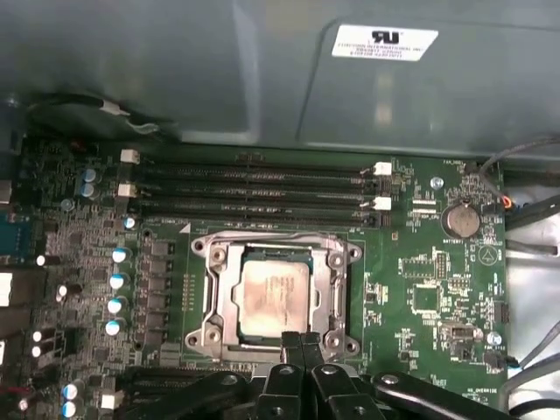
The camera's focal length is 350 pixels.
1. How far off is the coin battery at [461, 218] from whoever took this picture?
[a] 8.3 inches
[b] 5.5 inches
[a] 8.3 inches
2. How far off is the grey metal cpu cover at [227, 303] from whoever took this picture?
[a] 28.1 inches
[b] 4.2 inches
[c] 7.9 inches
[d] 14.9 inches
[c] 7.9 inches
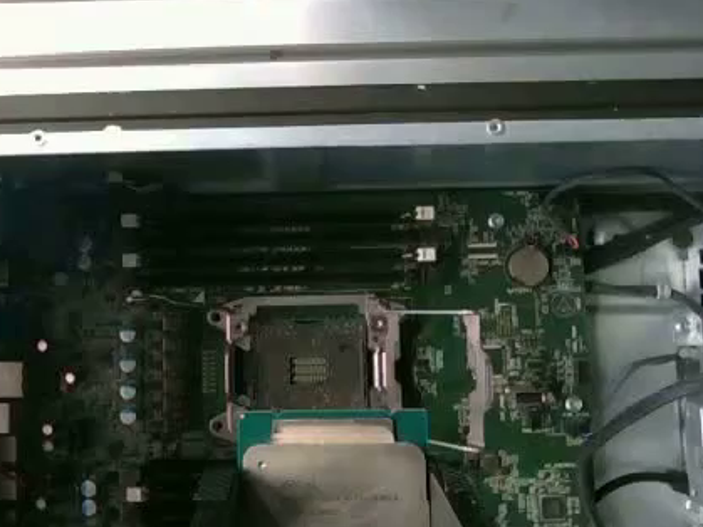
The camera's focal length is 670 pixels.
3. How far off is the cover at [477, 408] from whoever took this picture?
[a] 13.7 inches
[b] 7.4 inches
[a] 13.7 inches
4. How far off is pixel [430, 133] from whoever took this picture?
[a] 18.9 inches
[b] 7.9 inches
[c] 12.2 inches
[b] 7.9 inches
